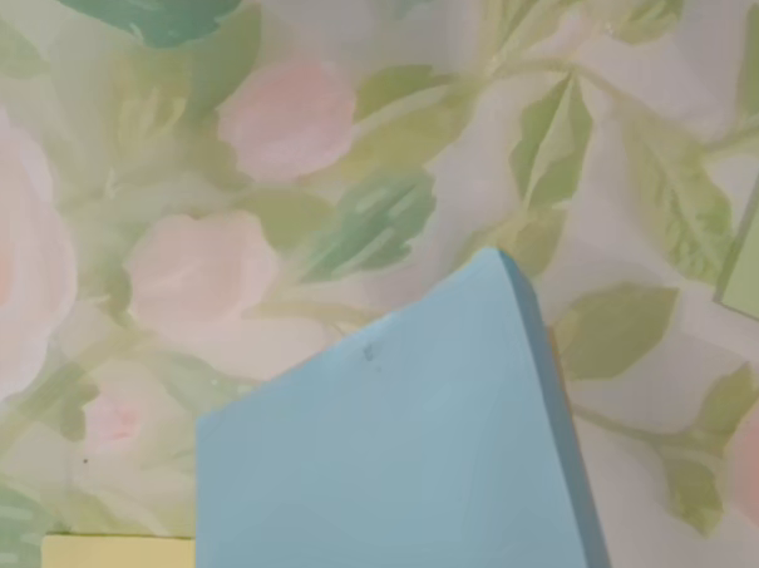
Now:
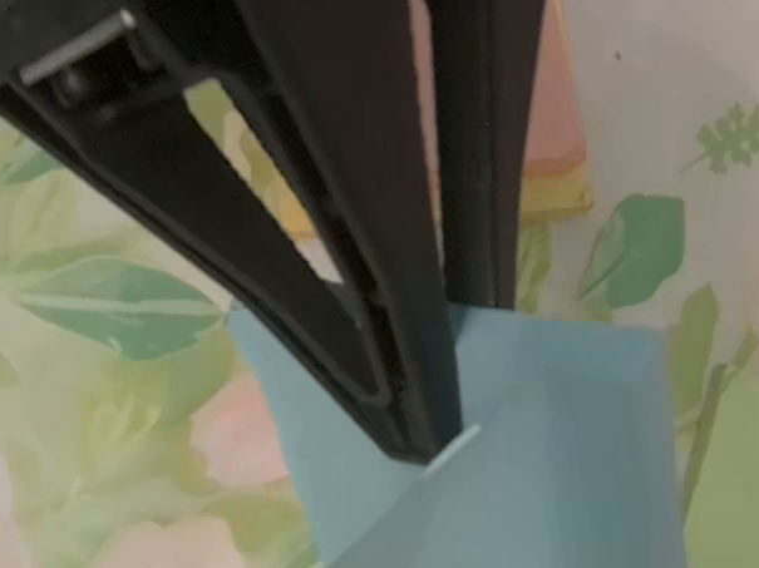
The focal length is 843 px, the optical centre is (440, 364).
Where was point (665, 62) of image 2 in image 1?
out of view
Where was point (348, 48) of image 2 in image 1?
moved
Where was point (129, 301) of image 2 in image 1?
out of view
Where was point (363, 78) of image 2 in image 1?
moved
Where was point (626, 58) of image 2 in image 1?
out of view
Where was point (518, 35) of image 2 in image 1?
moved
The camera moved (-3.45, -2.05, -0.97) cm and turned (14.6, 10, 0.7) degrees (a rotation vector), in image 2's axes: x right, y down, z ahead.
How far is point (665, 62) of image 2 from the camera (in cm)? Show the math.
Match in image 1: out of view, so can't triangulate
Estimated depth ≈ 30.7 cm
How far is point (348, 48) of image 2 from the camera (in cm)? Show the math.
Match in image 1: it moved, so can't triangulate
Estimated depth ≈ 9.2 cm
